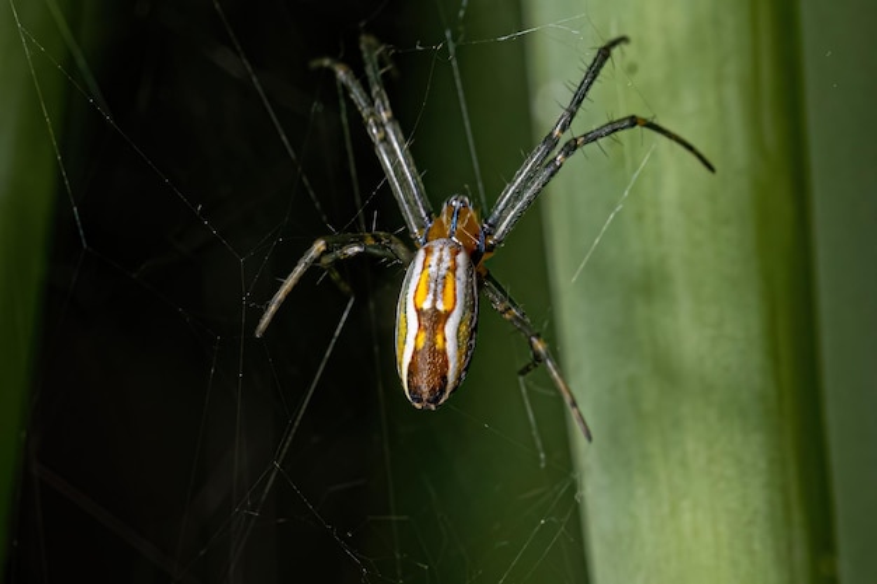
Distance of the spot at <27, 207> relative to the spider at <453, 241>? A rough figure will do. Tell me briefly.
Approximately 2 cm.
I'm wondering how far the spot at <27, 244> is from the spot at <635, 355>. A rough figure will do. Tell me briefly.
~2 cm
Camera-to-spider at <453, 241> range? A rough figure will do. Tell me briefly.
Around 5 cm.
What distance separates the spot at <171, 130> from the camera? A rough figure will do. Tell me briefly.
Estimated at 6 cm.
